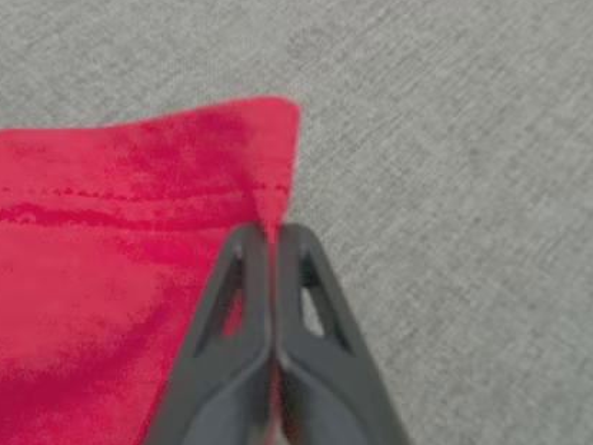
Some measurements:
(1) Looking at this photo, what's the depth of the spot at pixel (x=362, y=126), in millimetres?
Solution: 160 millimetres
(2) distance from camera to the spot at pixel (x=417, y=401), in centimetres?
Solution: 12.9 centimetres
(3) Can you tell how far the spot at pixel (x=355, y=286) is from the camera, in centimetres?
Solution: 13.9 centimetres
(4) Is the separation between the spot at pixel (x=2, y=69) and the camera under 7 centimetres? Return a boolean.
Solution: false
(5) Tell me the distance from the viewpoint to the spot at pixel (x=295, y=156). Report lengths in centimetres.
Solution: 15.5 centimetres
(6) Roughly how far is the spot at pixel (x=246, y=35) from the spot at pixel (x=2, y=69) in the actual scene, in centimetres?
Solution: 5.9 centimetres
